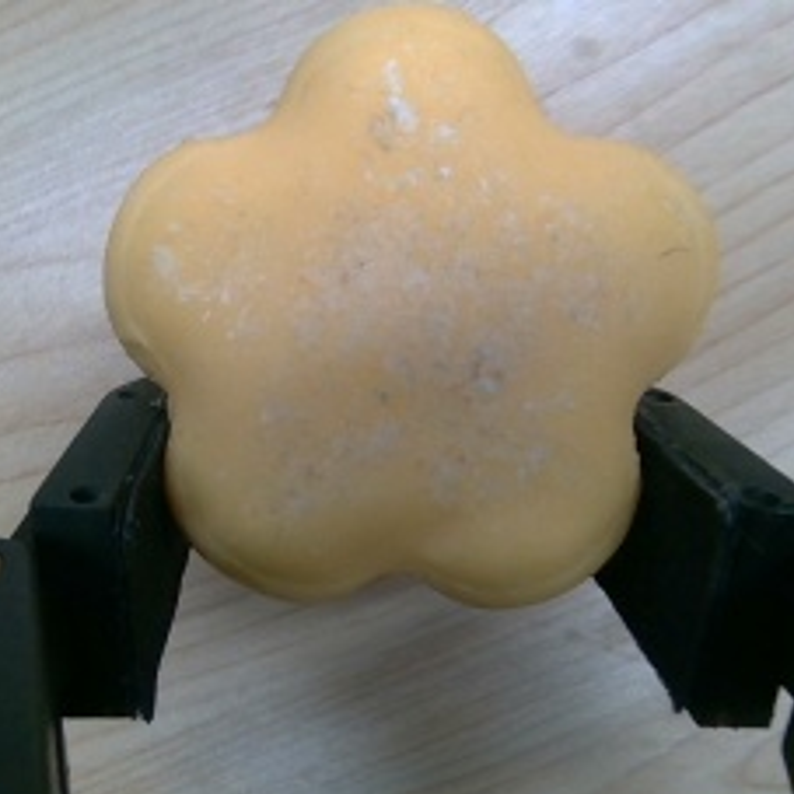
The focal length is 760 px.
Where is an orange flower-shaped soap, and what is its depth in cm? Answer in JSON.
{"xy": [414, 271], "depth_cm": 7.2}
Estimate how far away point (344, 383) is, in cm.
7.4
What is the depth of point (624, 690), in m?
0.129
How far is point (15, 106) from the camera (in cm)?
12.0
